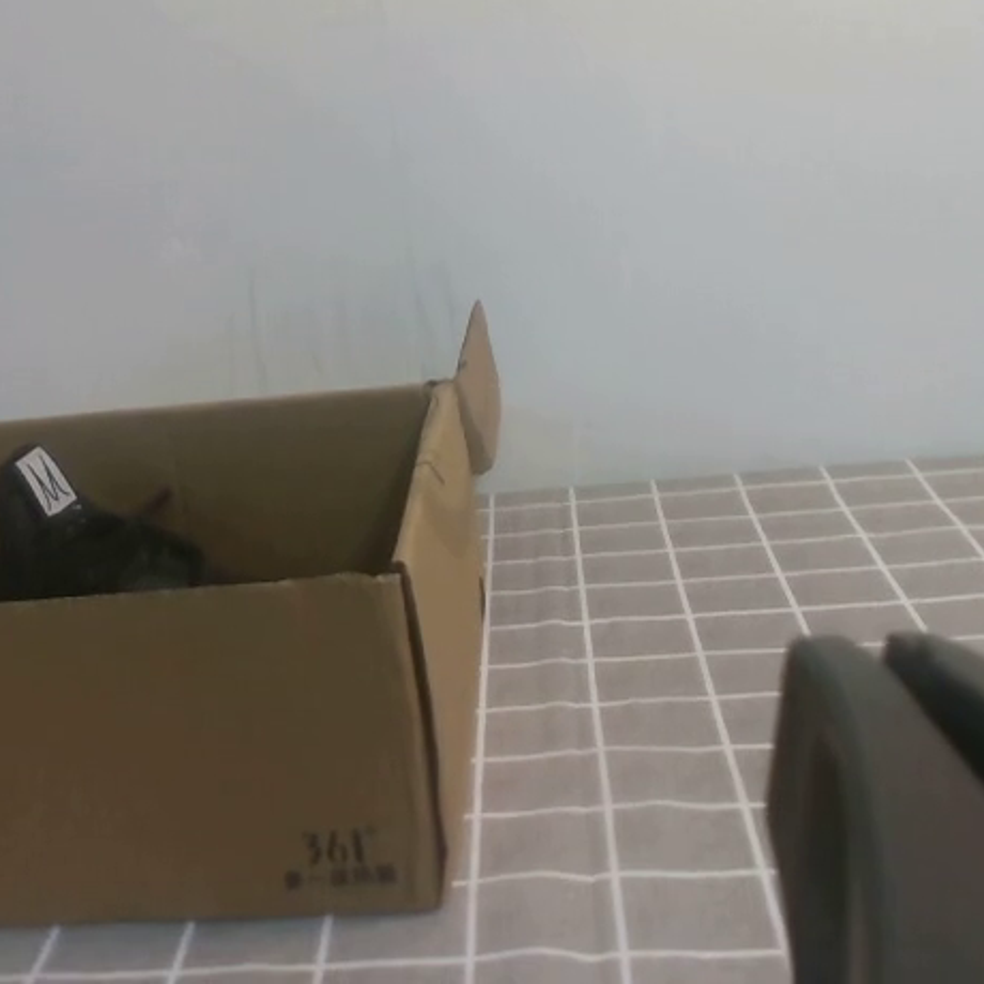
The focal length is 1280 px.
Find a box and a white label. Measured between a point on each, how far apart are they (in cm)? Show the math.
Box: pixel (234, 749), depth ~ 41.2 cm
White label: pixel (54, 493), depth ~ 55.6 cm
Offset across the image ~ 12.4 cm
Depth offset = 55.6 - 41.2 = 14.4 cm
Distance = sqrt(offset across the image**2 + depth offset**2) = sqrt(12.4**2 + 14.4**2) = 19.0 cm
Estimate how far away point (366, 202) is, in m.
0.745
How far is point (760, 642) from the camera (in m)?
0.578
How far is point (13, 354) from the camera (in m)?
0.806
